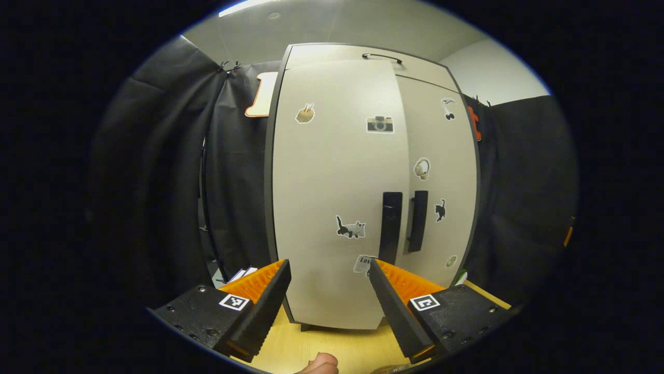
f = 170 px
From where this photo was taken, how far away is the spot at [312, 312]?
307mm

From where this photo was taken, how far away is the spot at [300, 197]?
291mm

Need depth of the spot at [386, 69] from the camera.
275mm

